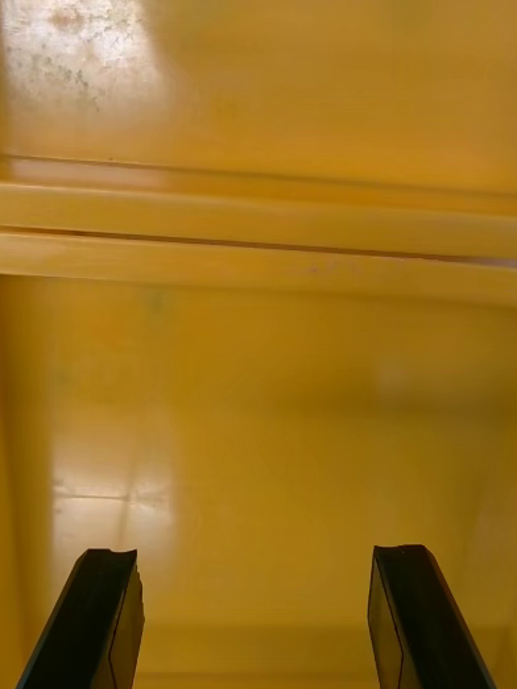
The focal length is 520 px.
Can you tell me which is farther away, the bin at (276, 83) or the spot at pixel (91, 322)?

The spot at pixel (91, 322).

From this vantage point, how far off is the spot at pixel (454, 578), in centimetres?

Around 31.7 cm.

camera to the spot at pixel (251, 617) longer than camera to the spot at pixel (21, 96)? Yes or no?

Yes.

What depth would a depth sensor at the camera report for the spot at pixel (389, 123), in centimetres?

Around 22.2 cm.

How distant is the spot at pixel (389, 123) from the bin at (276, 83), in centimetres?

Around 5.2 cm.

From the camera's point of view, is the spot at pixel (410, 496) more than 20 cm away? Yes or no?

Yes.

